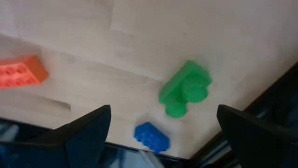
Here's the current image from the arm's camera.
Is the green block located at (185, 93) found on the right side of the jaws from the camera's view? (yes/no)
Yes.
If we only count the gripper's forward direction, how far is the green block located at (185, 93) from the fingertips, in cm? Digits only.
5.0
